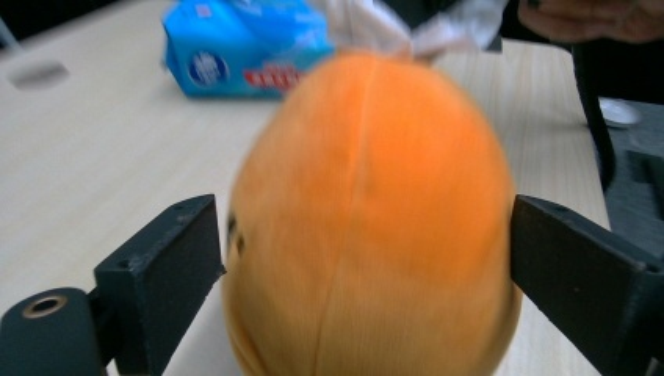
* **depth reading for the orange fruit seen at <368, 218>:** 7.3 centimeters.
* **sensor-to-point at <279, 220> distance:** 7.9 centimeters.
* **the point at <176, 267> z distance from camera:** 6.9 centimeters.
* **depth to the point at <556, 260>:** 7.2 centimeters.
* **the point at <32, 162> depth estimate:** 25.7 centimeters.
